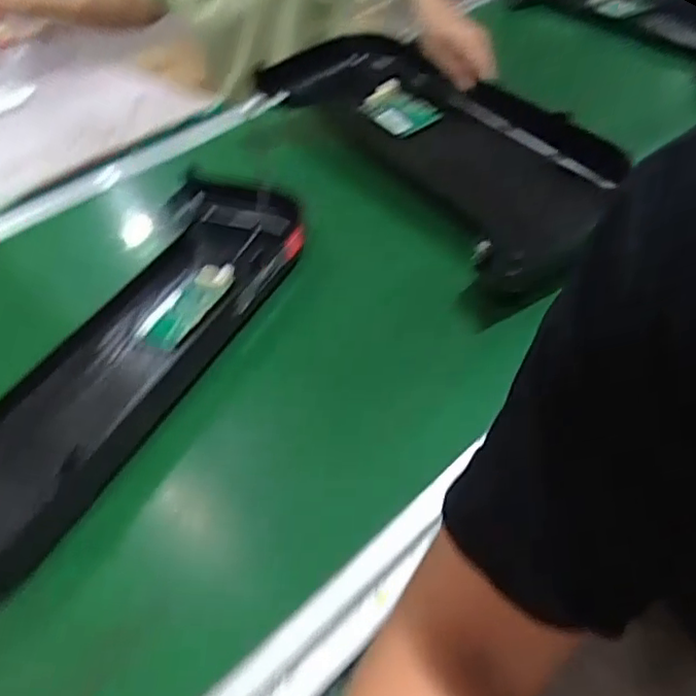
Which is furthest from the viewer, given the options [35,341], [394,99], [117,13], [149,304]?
[117,13]

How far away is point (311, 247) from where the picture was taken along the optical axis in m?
0.643

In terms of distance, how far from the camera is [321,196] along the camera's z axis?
68.1 cm

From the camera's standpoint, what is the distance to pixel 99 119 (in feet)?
3.412

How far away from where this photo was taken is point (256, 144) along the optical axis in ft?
2.921

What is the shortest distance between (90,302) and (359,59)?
0.472m

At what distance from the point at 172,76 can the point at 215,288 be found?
84.60 inches

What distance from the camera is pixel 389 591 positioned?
0.395 metres

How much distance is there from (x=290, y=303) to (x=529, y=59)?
608 millimetres

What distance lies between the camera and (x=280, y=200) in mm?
693

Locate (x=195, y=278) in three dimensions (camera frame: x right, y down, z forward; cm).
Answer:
(-14.8, -6.7, 63.0)

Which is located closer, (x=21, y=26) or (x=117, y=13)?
(x=21, y=26)

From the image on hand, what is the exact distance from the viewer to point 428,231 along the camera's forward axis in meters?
0.666

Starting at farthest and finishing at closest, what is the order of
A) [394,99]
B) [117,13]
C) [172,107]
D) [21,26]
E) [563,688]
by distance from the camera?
[117,13] → [21,26] → [172,107] → [394,99] → [563,688]

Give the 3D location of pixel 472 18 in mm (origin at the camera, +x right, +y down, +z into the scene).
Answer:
(213, -566, 1118)

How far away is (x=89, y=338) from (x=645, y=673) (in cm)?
49.6

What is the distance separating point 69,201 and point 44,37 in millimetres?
607

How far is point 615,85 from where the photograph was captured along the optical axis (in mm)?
1010

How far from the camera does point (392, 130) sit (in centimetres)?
75.6

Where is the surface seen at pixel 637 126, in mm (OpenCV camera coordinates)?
(467, -358, 1051)

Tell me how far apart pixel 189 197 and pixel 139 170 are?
0.192 m

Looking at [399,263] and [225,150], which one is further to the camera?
[225,150]

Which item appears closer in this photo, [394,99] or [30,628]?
[30,628]
